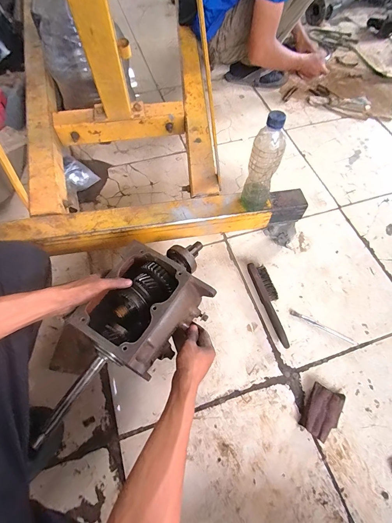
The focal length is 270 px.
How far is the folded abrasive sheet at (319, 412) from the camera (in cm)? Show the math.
Edge pixels: (335, 391), (313, 438)
True size across the view ≈ 11.4 cm
Size in pixels = √((335 − 313)² + (438 − 391)²) = 52 px
Depth = focal length × true size / size in pixels = 270 × 11.4 / 52 = 59.2 cm
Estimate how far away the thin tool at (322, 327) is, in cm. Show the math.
Edge pixels: (289, 310), (356, 344)
True size across the view ≈ 19.4 cm
Size in pixels = √((356 − 289)² + (344 − 310)²) = 75 px
Depth = focal length × true size / size in pixels = 270 × 19.4 / 75 = 69.8 cm
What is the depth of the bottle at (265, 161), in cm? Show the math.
Edge pixels: (277, 110), (252, 211)
True size across the view ≈ 22.2 cm
Size in pixels = √((277 − 252)² + (211 − 110)²) = 104 px
Depth = focal length × true size / size in pixels = 270 × 22.2 / 104 = 57.6 cm
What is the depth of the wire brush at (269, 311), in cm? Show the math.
Edge pixels: (252, 263), (288, 348)
True size across the view ≈ 24.4 cm
Size in pixels = √((288 − 252)² + (348 − 263)²) = 92 px
Depth = focal length × true size / size in pixels = 270 × 24.4 / 92 = 71.6 cm
